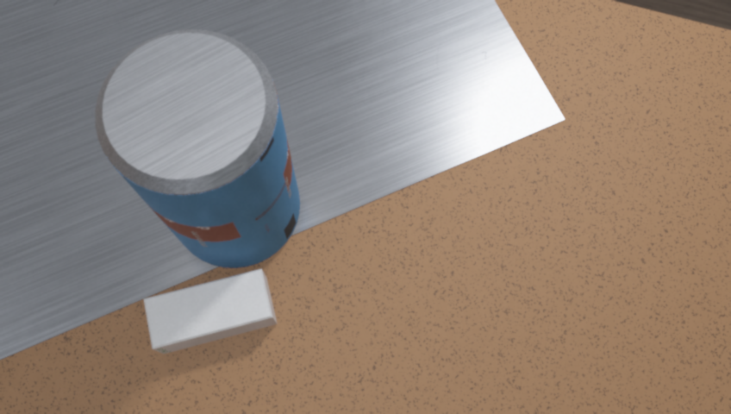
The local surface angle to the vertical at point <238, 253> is 0°.
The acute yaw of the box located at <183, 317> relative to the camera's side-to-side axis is 15°.
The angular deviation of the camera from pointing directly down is 18°.
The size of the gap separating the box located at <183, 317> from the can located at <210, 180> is 0.007m.
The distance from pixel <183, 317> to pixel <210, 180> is 0.108m.
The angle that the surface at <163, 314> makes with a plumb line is 90°.
